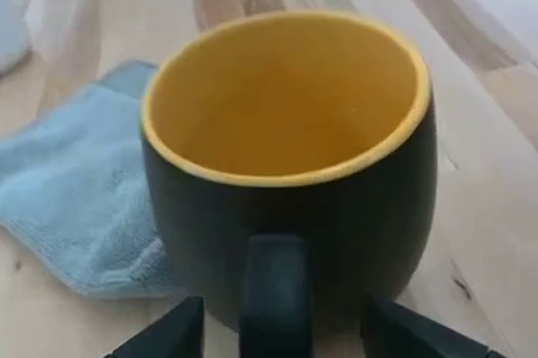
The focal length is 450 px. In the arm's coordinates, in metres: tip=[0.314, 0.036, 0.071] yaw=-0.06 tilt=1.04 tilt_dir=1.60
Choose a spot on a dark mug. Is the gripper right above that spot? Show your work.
Dark mug: pixel (294, 192)
Going straight down, the gripper lands at: (283, 312)
Error right in the image ≈ 0.006 m
Error up in the image ≈ 0.023 m
Image right, in the arm's axes = (cos(yaw), sin(yaw)) = (cos(-0.06), sin(-0.06)) = (0.998, -0.060)
Image up, in the arm's axes = (-sin(yaw), cos(yaw)) = (0.060, 0.998)
Move = error right * image right + error up * image up = 0.006 * (0.998, -0.060) + 0.023 * (0.060, 0.998) = (0.007, 0.023) m
Target = tip + move = (0.314, 0.036) + (0.007, 0.023) = (0.321, 0.059) m
Distance to move = sqrt(0.007^2 + 0.023^2) = 0.024 m
Lined up (within 0.02 m)? 0.024 >= 0.02, so no
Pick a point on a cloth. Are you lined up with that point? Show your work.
Cloth: pixel (67, 192)
Going straight down, the gripper lands at: (283, 312)
Error right in the image ≈ -0.116 m
Error up in the image ≈ 0.119 m
Image right, in the arm's axes = (cos(yaw), sin(yaw)) = (cos(-0.06), sin(-0.06)) = (0.998, -0.060)
Image up, in the arm's axes = (-sin(yaw), cos(yaw)) = (0.060, 0.998)
Move = error right * image right + error up * image up = -0.116 * (0.998, -0.060) + 0.119 * (0.060, 0.998) = (-0.109, 0.126) m
Target = tip + move = (0.314, 0.036) + (-0.109, 0.126) = (0.205, 0.162) m
Distance to move = sqrt((-0.109)^2 + 0.126^2) = 0.167 m
Lined up (within 0.02 m)? 0.167 >= 0.02, so no
